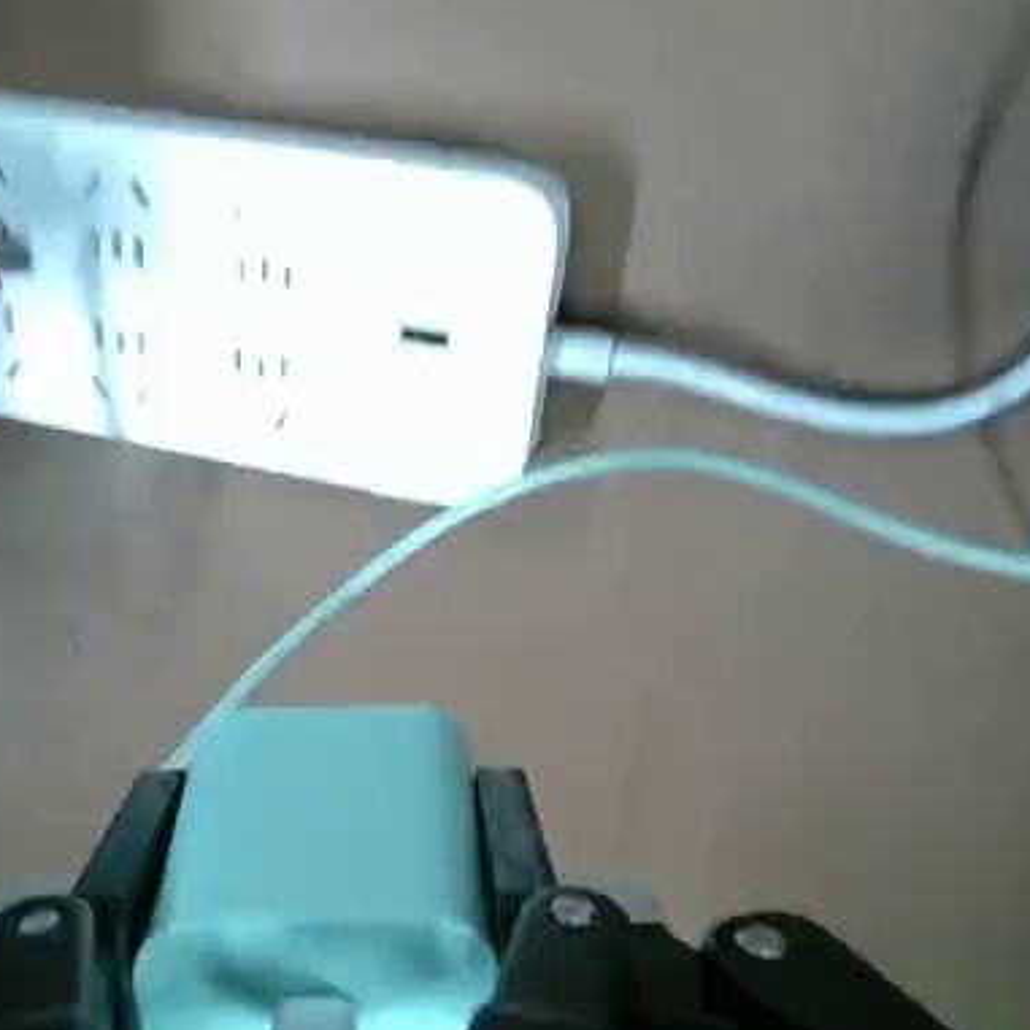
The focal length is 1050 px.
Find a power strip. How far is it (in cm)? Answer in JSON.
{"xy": [323, 306], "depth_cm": 26.7}
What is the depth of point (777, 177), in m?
0.256
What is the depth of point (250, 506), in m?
0.330
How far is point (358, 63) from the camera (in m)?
0.269
